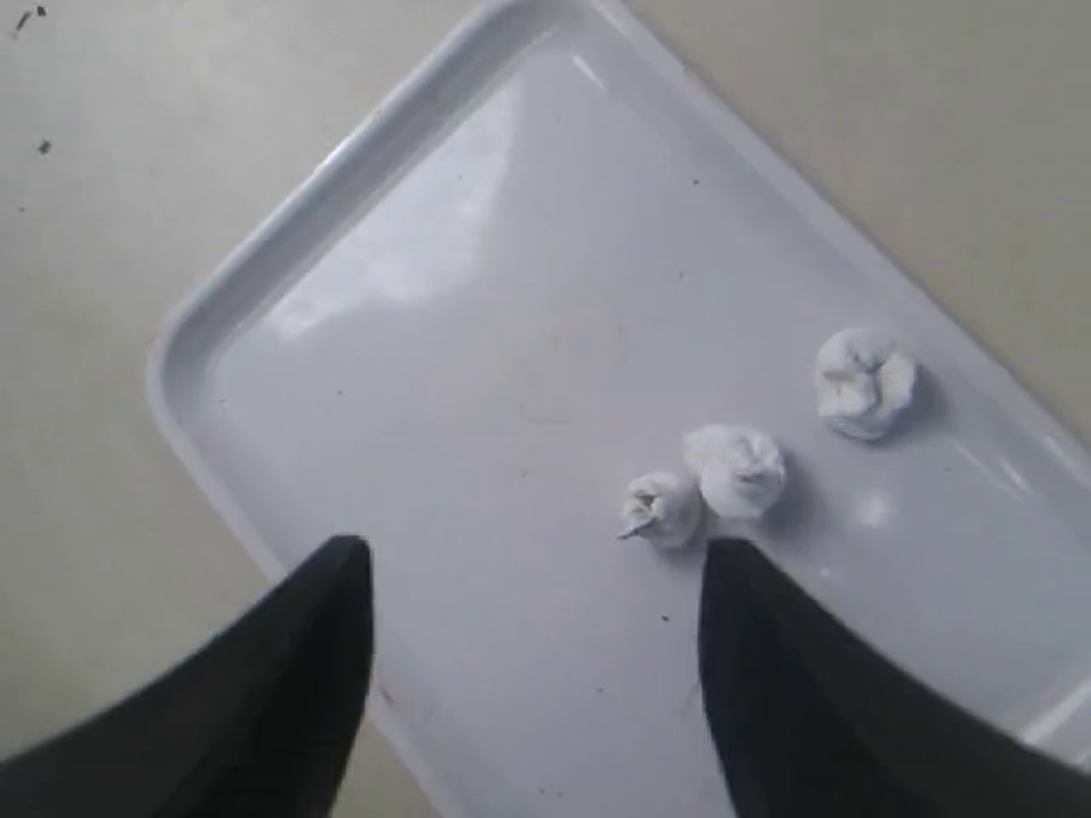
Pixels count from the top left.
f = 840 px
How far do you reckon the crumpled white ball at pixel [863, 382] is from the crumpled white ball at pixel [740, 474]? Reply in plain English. A string stretched from the crumpled white ball at pixel [863, 382] to the crumpled white ball at pixel [740, 474] would measure 40 mm.
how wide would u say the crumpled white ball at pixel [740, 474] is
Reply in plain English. The span of the crumpled white ball at pixel [740, 474] from edge to edge is 24 mm.
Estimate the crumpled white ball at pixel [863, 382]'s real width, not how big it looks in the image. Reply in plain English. Side to side, the width of the crumpled white ball at pixel [863, 382] is about 26 mm.
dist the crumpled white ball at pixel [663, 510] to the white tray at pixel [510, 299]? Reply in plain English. Measured point to point, the crumpled white ball at pixel [663, 510] and the white tray at pixel [510, 299] are 77 mm apart.
